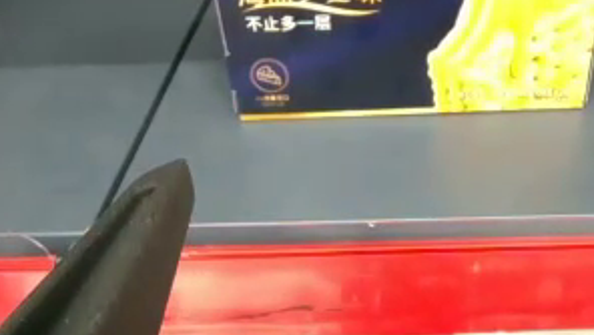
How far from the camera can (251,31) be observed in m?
0.311

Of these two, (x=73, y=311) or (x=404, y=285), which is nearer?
(x=73, y=311)

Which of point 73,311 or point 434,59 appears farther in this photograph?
point 434,59

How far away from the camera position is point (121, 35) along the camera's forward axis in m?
0.422

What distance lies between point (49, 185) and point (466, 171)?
0.182 metres

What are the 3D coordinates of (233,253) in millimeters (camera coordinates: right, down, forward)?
(-24, 34, 260)

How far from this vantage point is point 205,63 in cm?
38.3

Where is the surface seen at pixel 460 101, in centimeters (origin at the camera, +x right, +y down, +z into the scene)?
(8.2, -3.3, 32.2)

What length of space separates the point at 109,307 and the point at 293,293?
17.2cm

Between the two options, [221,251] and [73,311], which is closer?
[73,311]

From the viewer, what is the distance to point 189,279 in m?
0.263

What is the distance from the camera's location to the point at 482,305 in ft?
0.822

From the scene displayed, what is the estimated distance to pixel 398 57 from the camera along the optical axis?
31.5 cm

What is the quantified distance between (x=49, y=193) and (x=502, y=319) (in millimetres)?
199

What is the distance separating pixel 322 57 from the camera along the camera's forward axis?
0.317 meters

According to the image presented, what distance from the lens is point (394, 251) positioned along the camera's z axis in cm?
25.0

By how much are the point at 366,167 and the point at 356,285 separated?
0.060 metres

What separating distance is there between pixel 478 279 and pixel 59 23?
12.59 inches

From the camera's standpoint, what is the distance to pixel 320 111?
33.2 centimetres

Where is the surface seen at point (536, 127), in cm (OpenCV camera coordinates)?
(11.6, -2.0, 30.4)

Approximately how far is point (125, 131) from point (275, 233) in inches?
4.30
